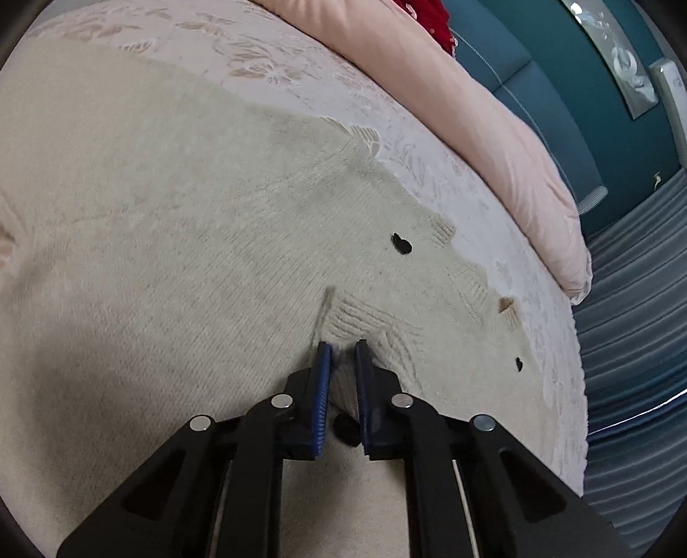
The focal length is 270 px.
> distance from camera to the spot at 148,263?
(A) 0.165 m
(B) 0.091 m
B
> From the camera's point of view, is the spot at 543,232 or the spot at 134,375 farther away?
(A) the spot at 134,375
(B) the spot at 543,232
B
> How much distance separates the camera from the spot at 201,343?
(A) 0.053 m
(B) 0.091 m
B
> how far the spot at 520,97 from the spot at 134,375
(A) 3.506 m
(B) 1.670 m
B
> When you look at this photo, can you tell me which of the two, the spot at 520,97 or the spot at 501,139, is positioned farther away from the camera that took it?
(A) the spot at 520,97
(B) the spot at 501,139
A
> For this image, determine the depth of the spot at 452,180.
(A) 0.407 m
(B) 0.229 m
(C) 1.287 m
(D) 0.724 m
A
> how far the spot at 543,232 from the spot at 148,263
(A) 0.643 m
(B) 0.998 m
(C) 1.549 m
B
